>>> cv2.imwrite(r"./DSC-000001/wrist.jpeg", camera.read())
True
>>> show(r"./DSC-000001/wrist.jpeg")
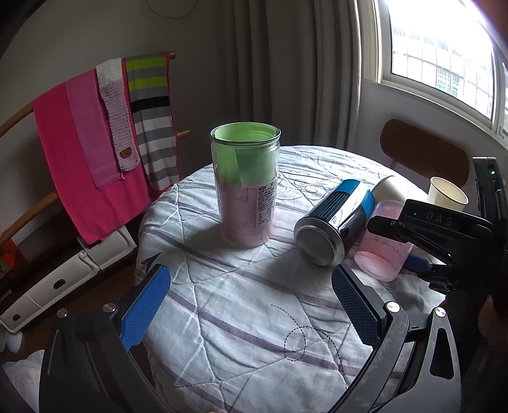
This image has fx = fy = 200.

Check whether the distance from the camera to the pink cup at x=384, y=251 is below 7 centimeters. No
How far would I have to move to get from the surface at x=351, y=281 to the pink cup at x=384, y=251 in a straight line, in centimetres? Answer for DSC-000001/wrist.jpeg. The distance from the surface at x=351, y=281 to the pink cup at x=384, y=251 is 9.8 centimeters.
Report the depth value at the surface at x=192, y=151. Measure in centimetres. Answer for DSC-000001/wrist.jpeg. The distance from the camera to the surface at x=192, y=151 comes out to 127.6 centimeters.
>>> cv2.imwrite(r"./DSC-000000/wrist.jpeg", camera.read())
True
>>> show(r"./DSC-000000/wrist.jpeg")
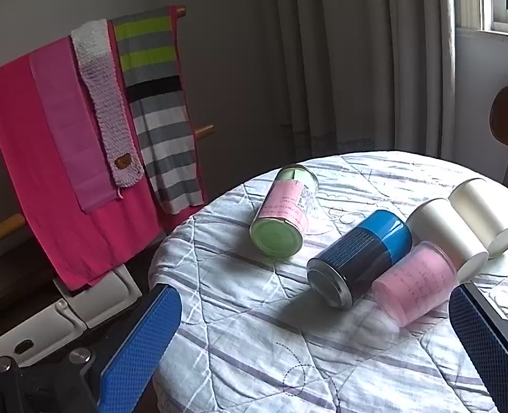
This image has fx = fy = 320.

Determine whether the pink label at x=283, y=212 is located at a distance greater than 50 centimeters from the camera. No
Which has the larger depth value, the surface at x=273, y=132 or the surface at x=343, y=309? Between the surface at x=273, y=132 and the surface at x=343, y=309, the one lying at greater depth is the surface at x=273, y=132.
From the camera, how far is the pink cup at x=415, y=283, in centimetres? The scene depth at the pink cup at x=415, y=283 is 25.4 centimeters.
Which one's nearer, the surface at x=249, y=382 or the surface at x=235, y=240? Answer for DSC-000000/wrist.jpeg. When the surface at x=249, y=382 and the surface at x=235, y=240 are compared by distance to the camera, the closer is the surface at x=249, y=382.
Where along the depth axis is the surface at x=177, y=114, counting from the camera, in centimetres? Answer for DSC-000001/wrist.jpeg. In camera coordinates, the surface at x=177, y=114 has a depth of 109.2 centimeters.
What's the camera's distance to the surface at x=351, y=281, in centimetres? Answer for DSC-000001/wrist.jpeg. The distance from the camera to the surface at x=351, y=281 is 8.5 centimeters.
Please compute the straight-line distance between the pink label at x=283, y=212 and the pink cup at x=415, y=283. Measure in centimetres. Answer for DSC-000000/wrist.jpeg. The distance of the pink label at x=283, y=212 from the pink cup at x=415, y=283 is about 17.3 centimeters.
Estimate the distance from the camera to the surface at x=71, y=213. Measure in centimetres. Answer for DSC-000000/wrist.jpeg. In camera coordinates, the surface at x=71, y=213 has a depth of 95.3 centimeters.
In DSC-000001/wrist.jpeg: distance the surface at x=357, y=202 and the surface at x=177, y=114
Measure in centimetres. The distance of the surface at x=357, y=202 from the surface at x=177, y=114 is about 123.1 centimeters.
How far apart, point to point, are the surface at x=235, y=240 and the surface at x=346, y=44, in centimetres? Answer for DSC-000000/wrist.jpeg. The 3D distance between the surface at x=235, y=240 and the surface at x=346, y=44 comes to 88.9 centimeters.
